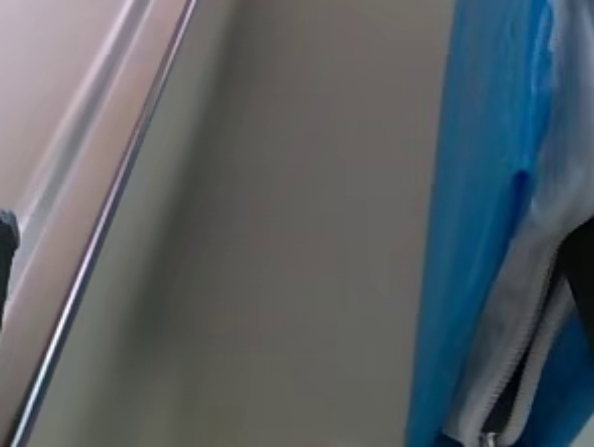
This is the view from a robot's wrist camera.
### Determine whether the point at column 546, row 35 is positioned at a distance of less than 4 cm from the camera. (Y/N)
N

### How far do you reckon the point at column 526, row 217 is from the point at column 176, row 19? (Unit: centimeters) Number only.
12.6

### What depth does the camera see the point at column 176, row 19 at? (Unit: centimeters) Number only.
19.5

### Which one is deeper in the image, the point at column 346, row 9 or the point at column 524, row 342?
point at column 346, row 9

### Seen from the camera, which is farther off, the point at column 401, row 413 or the point at column 526, row 217?
point at column 401, row 413

### Let me know whether the point at column 318, row 207 is farther from the camera than 32 cm. (Y/N)
N

